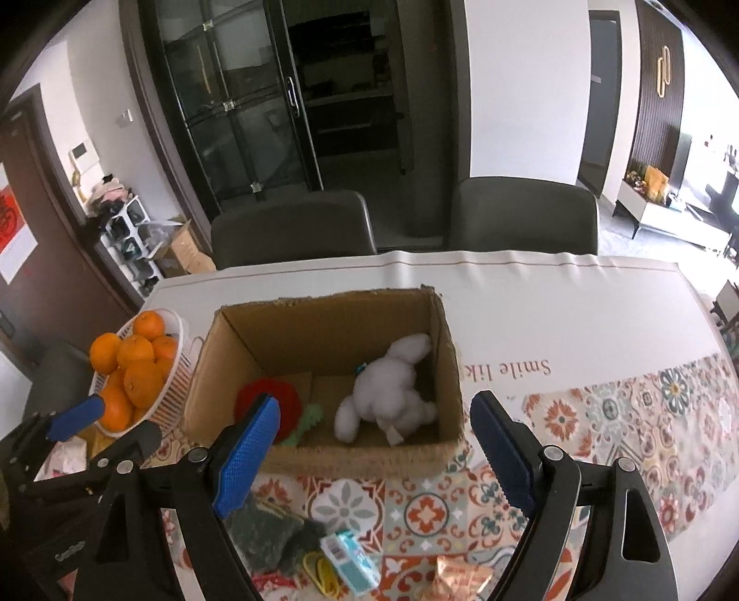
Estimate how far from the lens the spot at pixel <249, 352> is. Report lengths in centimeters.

34.0 cm.

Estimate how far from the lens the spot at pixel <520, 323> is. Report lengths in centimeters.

40.1 cm.

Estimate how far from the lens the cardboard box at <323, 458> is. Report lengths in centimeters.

18.7 cm.

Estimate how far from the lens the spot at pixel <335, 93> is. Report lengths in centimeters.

240.0 cm.

